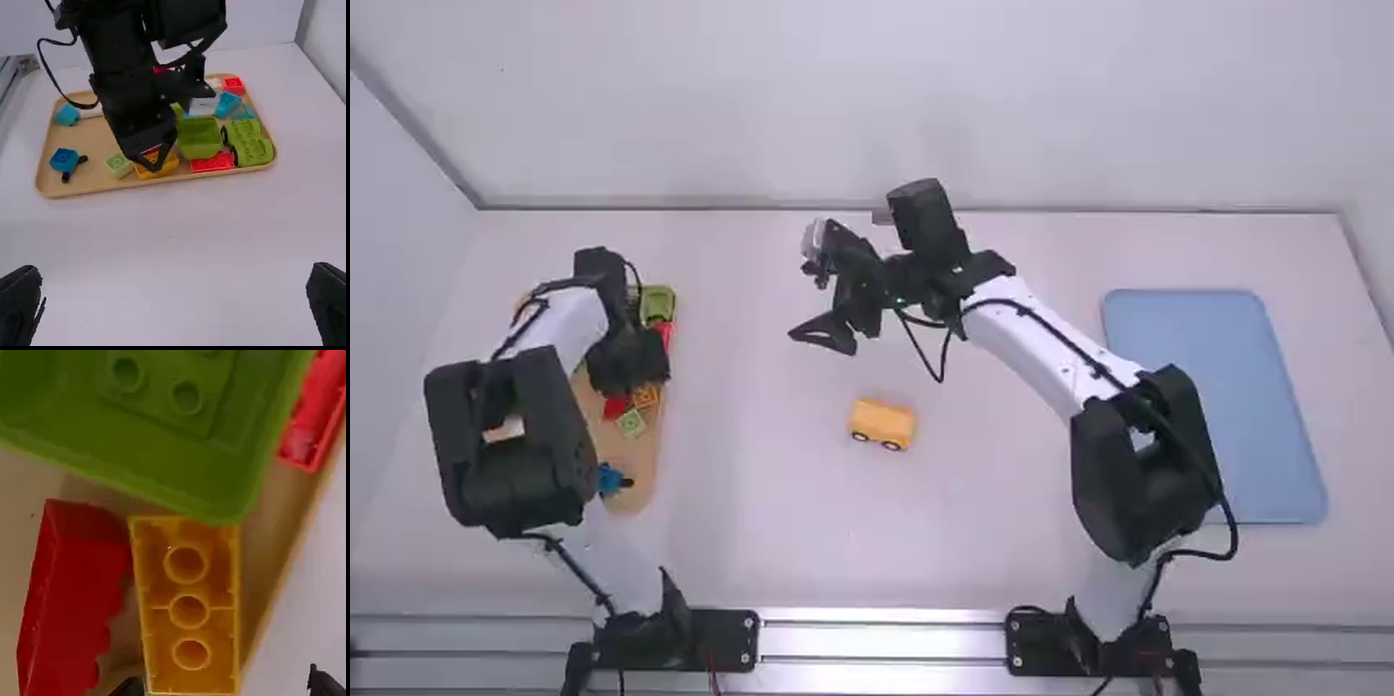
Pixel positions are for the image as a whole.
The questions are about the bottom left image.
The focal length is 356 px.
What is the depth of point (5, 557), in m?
0.136
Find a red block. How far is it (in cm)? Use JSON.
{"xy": [68, 606], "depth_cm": 10.9}
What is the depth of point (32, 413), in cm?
8.1
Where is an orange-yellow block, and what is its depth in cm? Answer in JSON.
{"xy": [189, 656], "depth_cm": 12.2}
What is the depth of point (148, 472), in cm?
8.1
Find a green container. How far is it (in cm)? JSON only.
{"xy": [137, 444], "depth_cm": 8.6}
